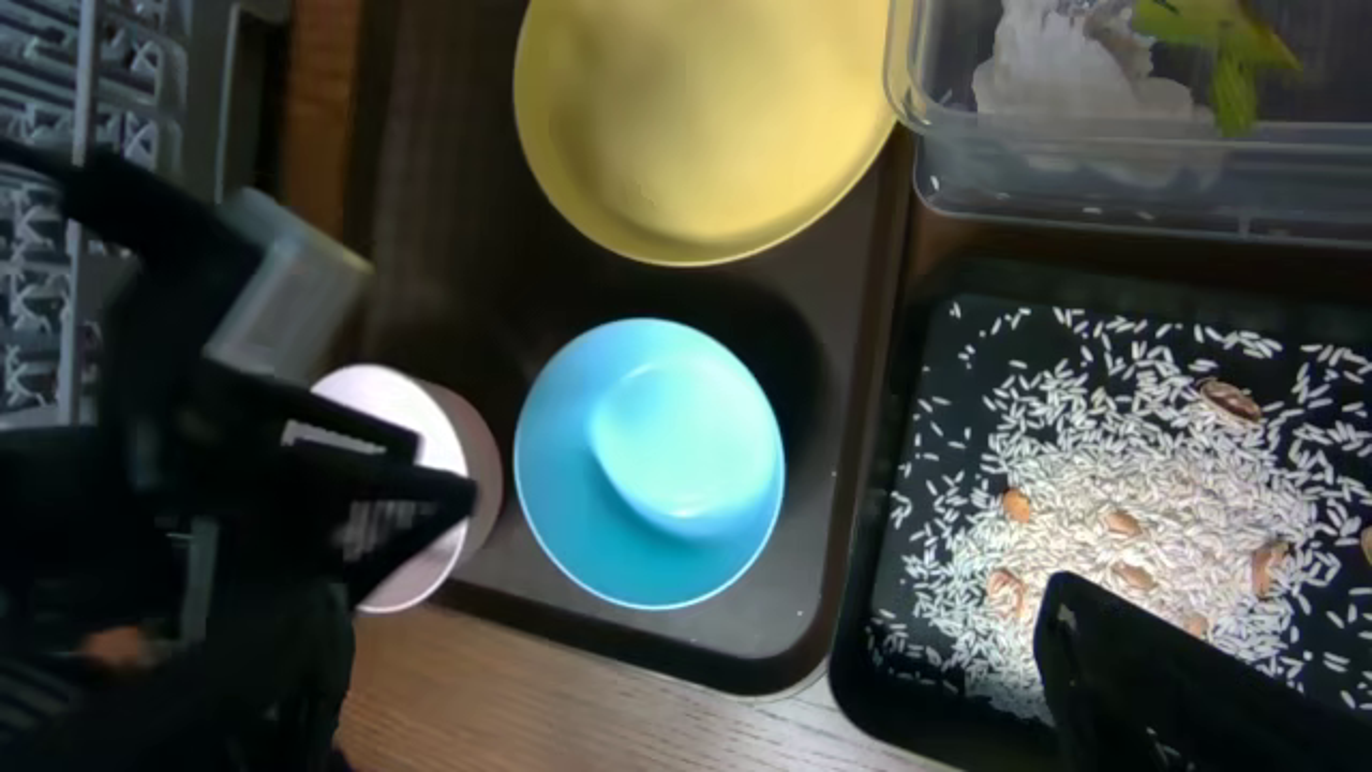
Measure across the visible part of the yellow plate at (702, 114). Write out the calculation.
Real span ≈ 17.2 cm
Edges: (519, 132), (888, 132)
Span in pixels = 888 - 519 = 369 px
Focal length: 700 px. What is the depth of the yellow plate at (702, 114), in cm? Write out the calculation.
Depth = focal length * real span / span in pixels = 700 * 17.2 / 369 = 32.6 cm
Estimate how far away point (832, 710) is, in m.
0.301
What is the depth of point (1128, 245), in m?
0.264
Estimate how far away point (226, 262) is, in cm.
17.1
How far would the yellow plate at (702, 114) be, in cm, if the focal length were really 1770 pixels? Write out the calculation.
Depth = focal length * real span / span in pixels = 1770 * 17.2 / 369 = 82.5 cm
